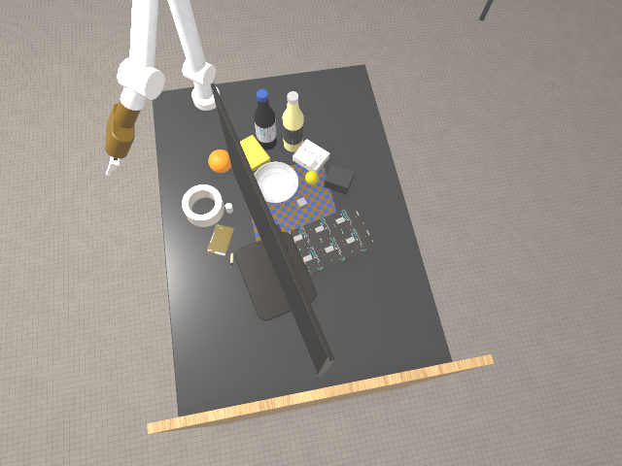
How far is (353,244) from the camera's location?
1300mm

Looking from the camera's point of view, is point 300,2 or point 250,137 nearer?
point 250,137

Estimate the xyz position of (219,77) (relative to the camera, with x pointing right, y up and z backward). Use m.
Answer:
(-0.460, 0.782, -2.315)

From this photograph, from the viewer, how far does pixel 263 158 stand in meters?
1.38

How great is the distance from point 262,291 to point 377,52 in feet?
5.45

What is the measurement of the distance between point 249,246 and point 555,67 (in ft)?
6.66

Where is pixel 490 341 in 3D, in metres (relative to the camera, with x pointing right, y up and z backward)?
(0.726, -0.439, -1.872)

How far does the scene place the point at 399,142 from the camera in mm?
2207

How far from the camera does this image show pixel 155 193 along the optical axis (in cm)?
206.8

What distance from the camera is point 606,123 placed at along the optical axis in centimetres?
228.3

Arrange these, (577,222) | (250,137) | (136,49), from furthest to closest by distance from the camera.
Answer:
(577,222) → (250,137) → (136,49)

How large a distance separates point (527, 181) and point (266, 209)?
67.16 inches

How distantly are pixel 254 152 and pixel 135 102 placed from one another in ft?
1.42

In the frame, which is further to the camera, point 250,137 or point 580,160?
point 580,160

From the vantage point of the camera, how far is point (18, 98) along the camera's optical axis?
2232mm

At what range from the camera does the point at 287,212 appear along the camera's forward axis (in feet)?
4.42

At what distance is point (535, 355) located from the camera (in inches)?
73.06
